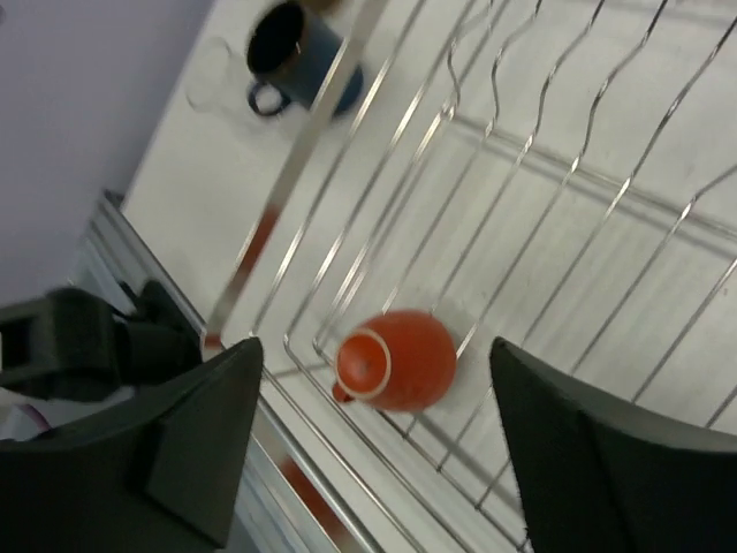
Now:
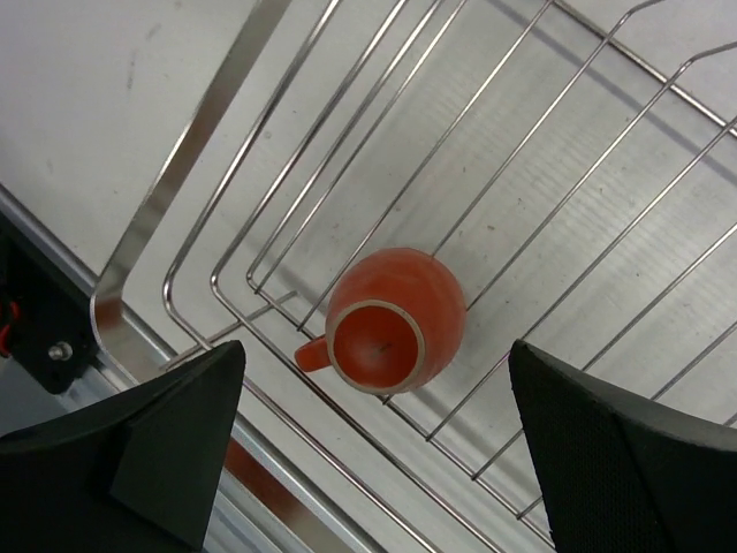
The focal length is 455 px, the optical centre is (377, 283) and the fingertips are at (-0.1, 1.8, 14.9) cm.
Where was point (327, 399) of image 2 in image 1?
[359, 432]
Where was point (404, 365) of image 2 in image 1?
[379, 376]
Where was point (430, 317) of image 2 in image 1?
[400, 343]
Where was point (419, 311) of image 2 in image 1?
[390, 337]
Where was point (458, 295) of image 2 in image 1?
[445, 339]
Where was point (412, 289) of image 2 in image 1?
[392, 326]
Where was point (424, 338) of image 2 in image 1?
[391, 356]
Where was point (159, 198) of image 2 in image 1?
[239, 280]
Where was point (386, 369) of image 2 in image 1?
[368, 379]
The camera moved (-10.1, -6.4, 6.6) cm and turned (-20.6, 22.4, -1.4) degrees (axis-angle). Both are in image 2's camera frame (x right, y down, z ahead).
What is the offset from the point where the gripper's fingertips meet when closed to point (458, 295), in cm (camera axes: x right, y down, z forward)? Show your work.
Same point in image 1: (445, 339)
Lens distortion: small
With the camera's turn undone = (445, 339) rotated by (20.6, -22.4, 1.4) degrees = (263, 170)
Shift in x = 263 − 458 = -195 px
Pixels from centre = 263 − 377 = -114 px
Depth = (focal length × move right − pixels from centre × move ahead) / shift = (455 × (-10.1) − (-114) × 6.6) / (-195) = (-4595.5 − (-752.4)) / (-195) = -3843.1 / (-195) = 19.7 cm
Right of the camera = (x − centre x) × depth / focal length = (458 − 377) × 19.7 / 455 = 3.5 cm
Down from the camera = (y − centre y) × depth / focal length = (295 − 283) × 19.7 / 455 = 0.5 cm
From the fingertips = (right, down, depth) − fingertips = (3.5, 0.5, 19.7) − (-0.1, 1.8, 14.9) = (3.6, -1.3, 4.8) cm
Would the fingertips close on that exact spot? no
